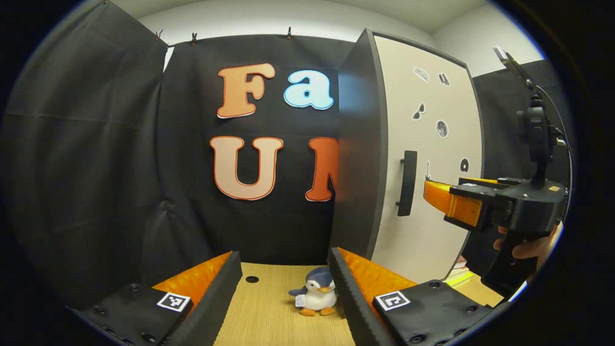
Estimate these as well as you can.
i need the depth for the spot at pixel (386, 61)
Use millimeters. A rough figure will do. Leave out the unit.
369
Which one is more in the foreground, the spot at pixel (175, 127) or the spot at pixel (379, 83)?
spot at pixel (379, 83)
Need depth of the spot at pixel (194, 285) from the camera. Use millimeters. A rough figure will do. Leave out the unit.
84
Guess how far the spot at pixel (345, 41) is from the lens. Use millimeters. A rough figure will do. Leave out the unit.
893
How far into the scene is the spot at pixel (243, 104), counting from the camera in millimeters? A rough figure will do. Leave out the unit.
820
